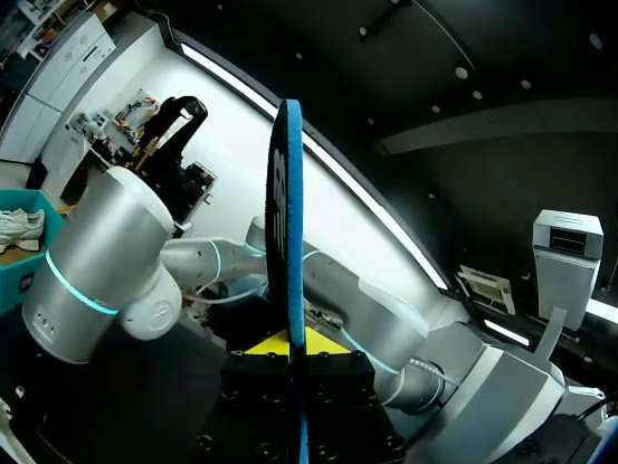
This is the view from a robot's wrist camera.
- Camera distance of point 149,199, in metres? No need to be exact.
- 0.16 m.
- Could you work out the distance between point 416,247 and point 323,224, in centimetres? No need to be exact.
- It's about 158 cm.
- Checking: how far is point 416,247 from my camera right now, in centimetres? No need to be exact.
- Close to 354 cm.
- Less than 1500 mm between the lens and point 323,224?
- nope
